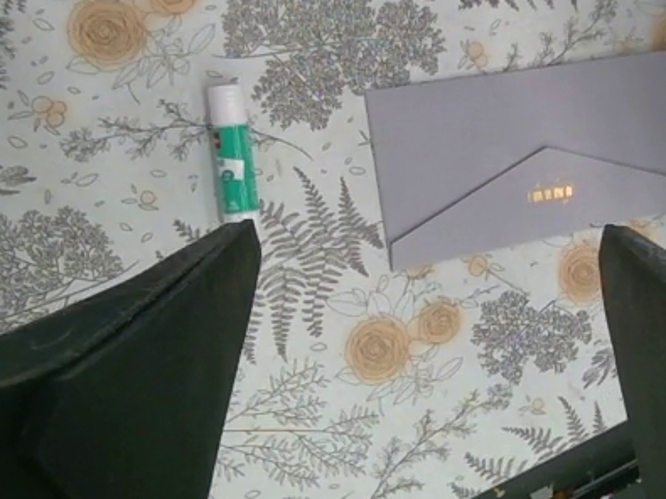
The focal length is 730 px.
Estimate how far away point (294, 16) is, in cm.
42.0
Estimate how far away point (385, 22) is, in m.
0.439
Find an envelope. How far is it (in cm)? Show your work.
Pixel: (528, 149)
Edges: (517, 71), (545, 239)
Apparent span = sqrt((545 - 517)^2 + (239 - 71)^2) = 170 px
True span: about 11.0 cm
Distance from the camera = focal length * true span / apparent span = 730 * 11.0 / 170 = 47.2 cm
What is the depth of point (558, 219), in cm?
47.3
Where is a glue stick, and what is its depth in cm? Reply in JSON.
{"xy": [231, 172], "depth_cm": 39.2}
